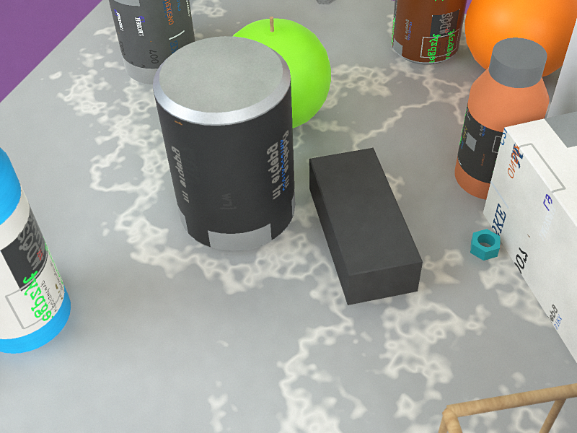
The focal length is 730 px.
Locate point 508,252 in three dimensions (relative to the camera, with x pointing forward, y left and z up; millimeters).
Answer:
(443, -132, -22)

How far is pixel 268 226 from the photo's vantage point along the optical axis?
0.439m

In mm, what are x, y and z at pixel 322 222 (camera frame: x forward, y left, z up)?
(458, -21, -4)

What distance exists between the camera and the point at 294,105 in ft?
1.580

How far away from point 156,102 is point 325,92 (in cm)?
14.7

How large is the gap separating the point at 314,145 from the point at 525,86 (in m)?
0.154

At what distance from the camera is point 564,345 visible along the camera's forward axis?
400 mm

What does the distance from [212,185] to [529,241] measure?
0.180m

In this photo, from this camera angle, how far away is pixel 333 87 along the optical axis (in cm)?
55.4

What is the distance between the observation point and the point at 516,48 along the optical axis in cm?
41.8

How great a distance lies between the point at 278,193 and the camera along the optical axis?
0.426m

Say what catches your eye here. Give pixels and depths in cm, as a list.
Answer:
- can (228, 140): 37.8 cm
- nut (487, 239): 44.7 cm
- bottle (500, 108): 42.2 cm
- box (363, 226): 42.2 cm

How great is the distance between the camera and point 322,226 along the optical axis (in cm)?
45.8

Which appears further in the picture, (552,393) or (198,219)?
(198,219)

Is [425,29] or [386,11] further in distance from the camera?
[386,11]

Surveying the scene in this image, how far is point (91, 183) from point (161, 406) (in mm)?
177

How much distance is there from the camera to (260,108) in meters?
0.374

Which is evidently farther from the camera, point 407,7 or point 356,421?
point 407,7
